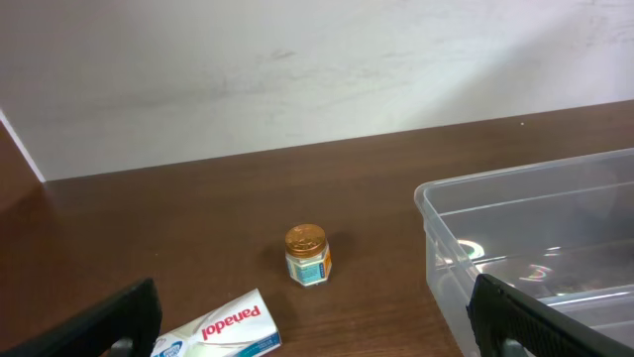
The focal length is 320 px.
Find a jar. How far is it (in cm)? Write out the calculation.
Position in the image: (309, 264)
Edges: (303, 224), (312, 285)
Size in the image = √((312 − 303)² + (285 − 224)²) = 62 px
Actual size ≈ 6.1 cm
Distance = focal length × actual size ÷ size in the image = 320 × 6.1 ÷ 62 = 31.5 cm
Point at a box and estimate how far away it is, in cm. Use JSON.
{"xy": [234, 331], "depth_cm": 25.9}
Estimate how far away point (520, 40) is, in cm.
56.8
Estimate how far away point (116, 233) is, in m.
0.457
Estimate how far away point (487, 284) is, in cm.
8.7
